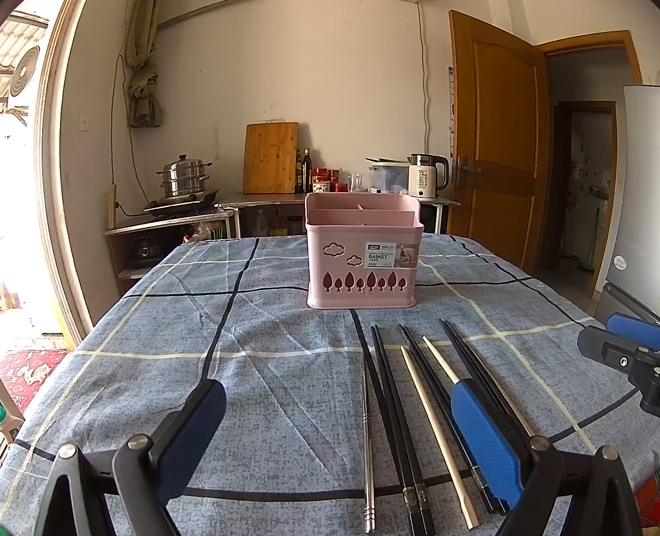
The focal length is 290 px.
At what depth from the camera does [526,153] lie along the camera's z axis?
4.624 feet

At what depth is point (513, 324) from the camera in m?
0.319

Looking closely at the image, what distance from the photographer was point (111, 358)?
0.252m

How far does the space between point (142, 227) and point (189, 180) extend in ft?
1.105

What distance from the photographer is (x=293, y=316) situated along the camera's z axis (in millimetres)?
340

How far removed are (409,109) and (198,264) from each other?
1.666m

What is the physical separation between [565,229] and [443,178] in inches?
100.02

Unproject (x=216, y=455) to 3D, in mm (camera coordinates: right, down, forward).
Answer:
(-81, 128, 160)

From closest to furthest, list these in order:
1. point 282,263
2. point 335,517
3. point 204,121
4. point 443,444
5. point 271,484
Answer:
point 335,517 < point 271,484 < point 443,444 < point 282,263 < point 204,121

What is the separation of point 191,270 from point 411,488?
0.500m

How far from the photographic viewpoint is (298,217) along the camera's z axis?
5.441 feet

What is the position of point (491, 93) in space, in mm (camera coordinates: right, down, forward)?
(915, -1054, 1262)

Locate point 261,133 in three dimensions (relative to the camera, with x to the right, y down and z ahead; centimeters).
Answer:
(-39.9, -80.3, 154.7)

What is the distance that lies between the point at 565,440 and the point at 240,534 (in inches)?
9.95

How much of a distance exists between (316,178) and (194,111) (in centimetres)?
90.3

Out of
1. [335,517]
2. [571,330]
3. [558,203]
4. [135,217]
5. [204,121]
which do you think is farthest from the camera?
[558,203]

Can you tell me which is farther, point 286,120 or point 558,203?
point 558,203

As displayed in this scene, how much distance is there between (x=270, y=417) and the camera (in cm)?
20.2

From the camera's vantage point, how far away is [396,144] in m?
1.681

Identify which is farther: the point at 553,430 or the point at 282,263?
the point at 282,263

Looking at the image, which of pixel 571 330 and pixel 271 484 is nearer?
pixel 271 484

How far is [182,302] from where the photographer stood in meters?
0.380

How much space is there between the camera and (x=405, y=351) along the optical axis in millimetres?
277
